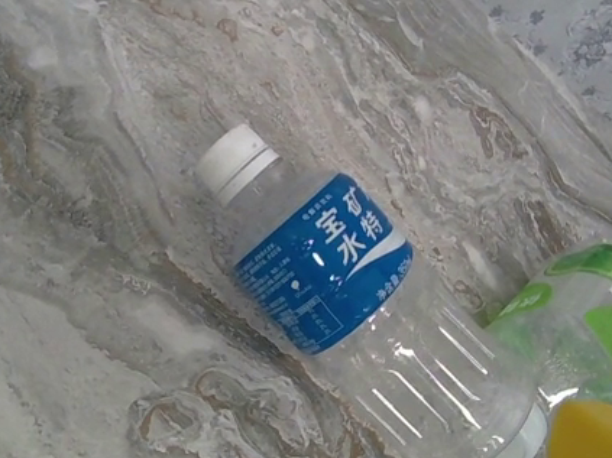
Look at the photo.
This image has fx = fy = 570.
In this picture, how far from the camera is the blue-labelled bottle at (323, 263)? Roughly is fine.
=> 21 cm
In this picture, how far from the camera is the point at (321, 249)? Roughly is fine.
=> 21 cm
In this picture, how far from the camera is the point at (428, 13)? Roughly is fine.
=> 44 cm
In this picture, how far from the camera is the point at (362, 163)? Roughly is fine.
=> 33 cm
In this picture, how far from the camera is the point at (94, 91)? Roughly is fine.
=> 25 cm
In this picture, how far from the camera is the point at (262, 202)? Roughly is fine.
=> 22 cm
What depth would a depth sensor at the camera report for the point at (109, 450)? Roughly is fine.
=> 19 cm
Depth to the point at (511, 104), please. Roughly is fine.
=> 44 cm
